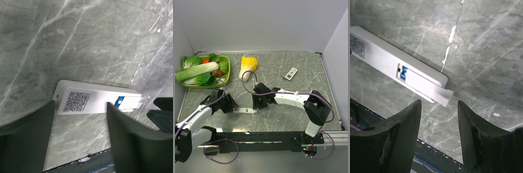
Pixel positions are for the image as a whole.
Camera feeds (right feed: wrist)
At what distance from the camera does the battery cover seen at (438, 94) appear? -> It's 169 millimetres away.
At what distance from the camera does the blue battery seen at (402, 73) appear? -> It's 184 millimetres away.
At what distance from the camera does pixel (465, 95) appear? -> It's 180 millimetres away.
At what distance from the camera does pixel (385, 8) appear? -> It's 171 millimetres away.
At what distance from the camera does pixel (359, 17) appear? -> It's 194 millimetres away.
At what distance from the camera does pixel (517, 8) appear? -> It's 115 millimetres away.
